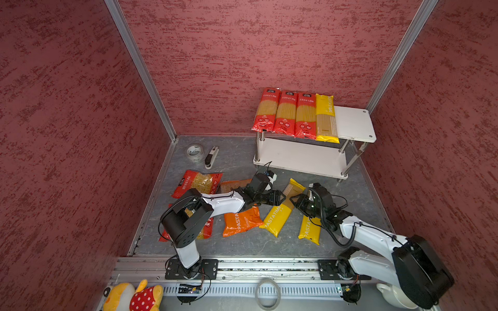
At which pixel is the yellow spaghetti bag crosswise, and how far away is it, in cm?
(326, 126), 75.7 cm
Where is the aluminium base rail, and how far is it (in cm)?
(218, 277), 75.4 cm
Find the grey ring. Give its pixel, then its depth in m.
(266, 279), 0.756 m
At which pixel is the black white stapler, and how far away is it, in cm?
(210, 158), 107.7 cm
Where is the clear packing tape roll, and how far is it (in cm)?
(195, 152), 114.6 cm
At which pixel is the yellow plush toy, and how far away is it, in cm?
(123, 296), 63.8 cm
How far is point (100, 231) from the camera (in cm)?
67.9
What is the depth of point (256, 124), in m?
0.77
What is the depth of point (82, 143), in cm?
61.1
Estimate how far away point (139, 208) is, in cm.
92.7
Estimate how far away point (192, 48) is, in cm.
84.0
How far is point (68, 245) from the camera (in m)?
0.57
